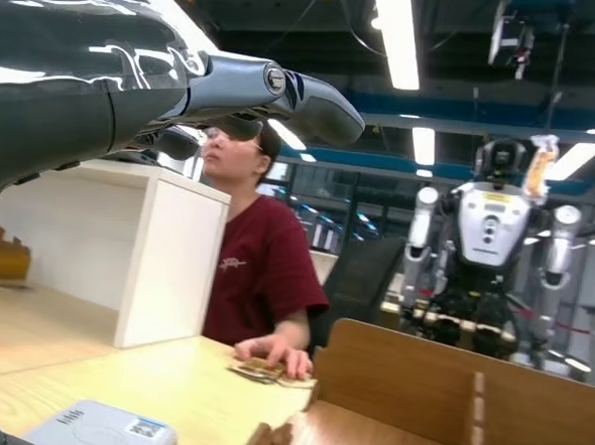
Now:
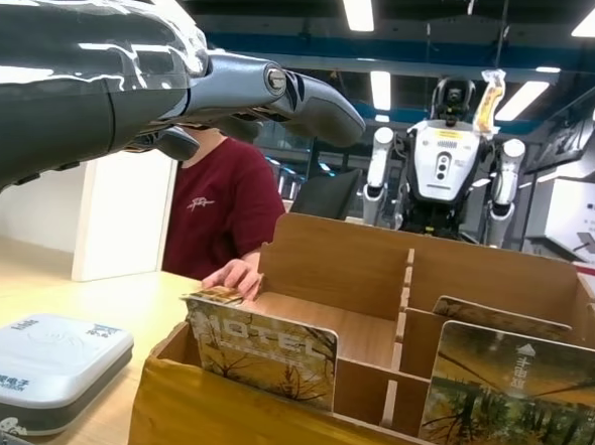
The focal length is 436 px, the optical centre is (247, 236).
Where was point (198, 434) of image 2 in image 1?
out of view
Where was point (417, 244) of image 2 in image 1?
[486, 367]
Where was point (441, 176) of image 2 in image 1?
[488, 240]
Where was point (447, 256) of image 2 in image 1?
[522, 384]
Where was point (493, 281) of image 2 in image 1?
[577, 419]
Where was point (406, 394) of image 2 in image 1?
out of view
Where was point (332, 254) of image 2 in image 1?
[392, 368]
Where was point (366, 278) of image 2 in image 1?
[429, 398]
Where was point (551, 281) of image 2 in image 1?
out of view
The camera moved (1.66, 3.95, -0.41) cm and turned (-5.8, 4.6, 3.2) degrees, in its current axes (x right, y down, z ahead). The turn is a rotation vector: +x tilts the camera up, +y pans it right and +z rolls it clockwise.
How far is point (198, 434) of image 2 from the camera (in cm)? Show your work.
Same point in image 1: out of view, so can't triangulate
Estimated depth ≈ 16.9 cm
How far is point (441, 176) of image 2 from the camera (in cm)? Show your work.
Same point in image 1: (488, 240)
Lens distortion: small
Corrected for the turn = (488, 240) rotated by (5.8, -4.6, -3.2) degrees = (444, 184)
Shift in y = 184 − 176 = 8 px, too small to triangulate
Estimated depth ≈ 199.8 cm
